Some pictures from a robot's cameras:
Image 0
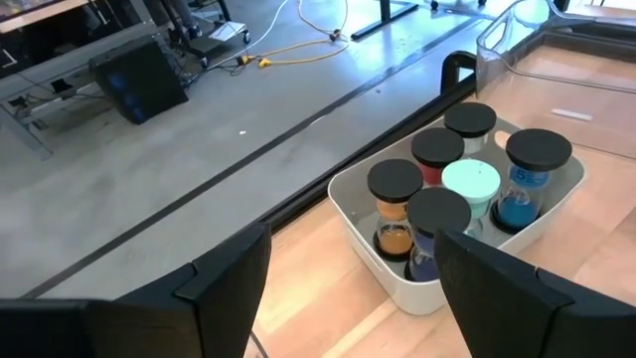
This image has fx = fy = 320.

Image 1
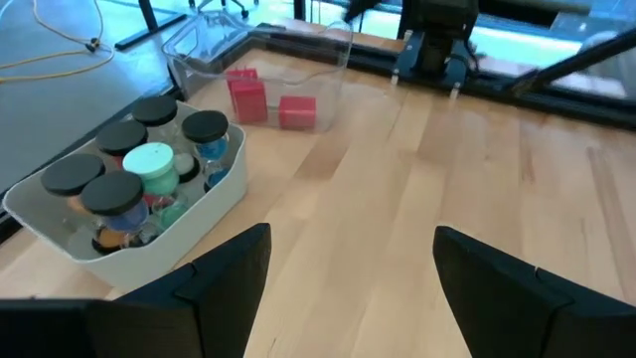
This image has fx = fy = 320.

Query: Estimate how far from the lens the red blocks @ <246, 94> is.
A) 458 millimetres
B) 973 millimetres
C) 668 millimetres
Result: A
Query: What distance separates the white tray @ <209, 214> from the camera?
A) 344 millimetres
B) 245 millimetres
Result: A
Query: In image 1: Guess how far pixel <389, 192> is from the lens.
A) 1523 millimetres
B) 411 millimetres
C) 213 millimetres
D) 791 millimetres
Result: B
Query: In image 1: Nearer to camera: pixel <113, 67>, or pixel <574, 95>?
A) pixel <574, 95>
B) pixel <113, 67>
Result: A
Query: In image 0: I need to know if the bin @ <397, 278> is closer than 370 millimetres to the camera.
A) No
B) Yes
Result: B
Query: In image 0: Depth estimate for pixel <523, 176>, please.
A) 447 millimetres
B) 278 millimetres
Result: B
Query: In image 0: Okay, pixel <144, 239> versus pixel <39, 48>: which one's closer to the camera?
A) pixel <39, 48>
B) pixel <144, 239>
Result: B
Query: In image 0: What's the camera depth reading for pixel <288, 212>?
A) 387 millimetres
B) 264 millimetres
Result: A
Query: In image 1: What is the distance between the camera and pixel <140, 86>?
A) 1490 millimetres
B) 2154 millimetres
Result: B
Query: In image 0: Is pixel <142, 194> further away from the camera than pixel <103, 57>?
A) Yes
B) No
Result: B
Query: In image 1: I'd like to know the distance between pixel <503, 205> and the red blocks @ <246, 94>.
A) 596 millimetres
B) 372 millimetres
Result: B
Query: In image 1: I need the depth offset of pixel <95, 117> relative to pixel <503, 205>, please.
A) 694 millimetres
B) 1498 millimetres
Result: B
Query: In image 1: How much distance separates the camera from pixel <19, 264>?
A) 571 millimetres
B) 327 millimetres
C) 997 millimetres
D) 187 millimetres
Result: B
